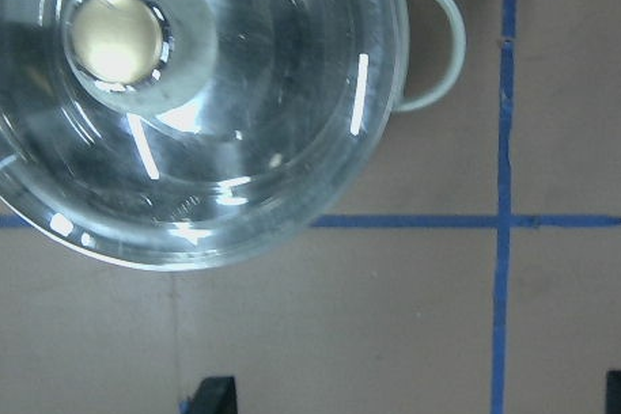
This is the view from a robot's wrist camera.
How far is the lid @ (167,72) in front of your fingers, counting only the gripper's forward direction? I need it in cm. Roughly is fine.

I'd say 12 cm.

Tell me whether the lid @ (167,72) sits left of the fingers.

Yes.

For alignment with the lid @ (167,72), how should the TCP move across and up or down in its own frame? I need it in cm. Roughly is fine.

Shift 10 cm left and 8 cm up.

